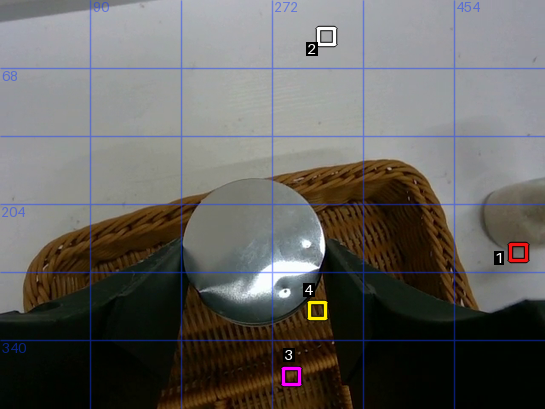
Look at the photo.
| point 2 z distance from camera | 33.6 centimetres |
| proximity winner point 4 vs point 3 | point 3 |
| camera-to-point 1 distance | 31.0 centimetres |
